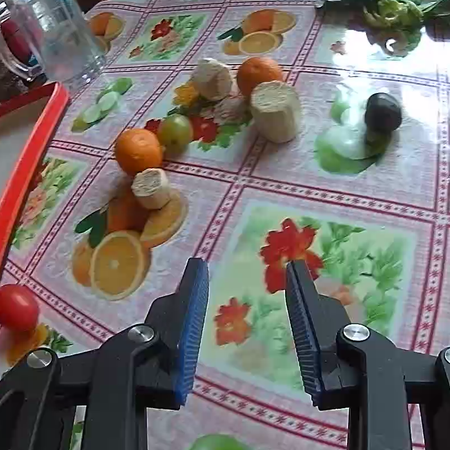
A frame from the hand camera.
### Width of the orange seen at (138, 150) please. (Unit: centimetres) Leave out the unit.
3.3

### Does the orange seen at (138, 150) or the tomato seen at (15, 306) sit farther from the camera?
orange

